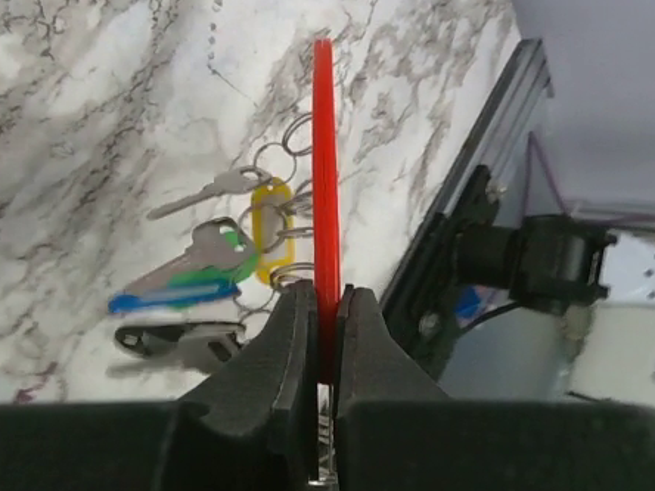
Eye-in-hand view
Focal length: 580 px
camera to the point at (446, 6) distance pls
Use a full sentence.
By my estimate, the point at (446, 6) is 52.4cm from the camera.
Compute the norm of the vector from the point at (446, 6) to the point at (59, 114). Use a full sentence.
In the real scene, the point at (446, 6) and the point at (59, 114) are separated by 38.2cm, point to point.
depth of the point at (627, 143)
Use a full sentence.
Seen from the camera, the point at (627, 143) lies at a depth of 76.4cm.
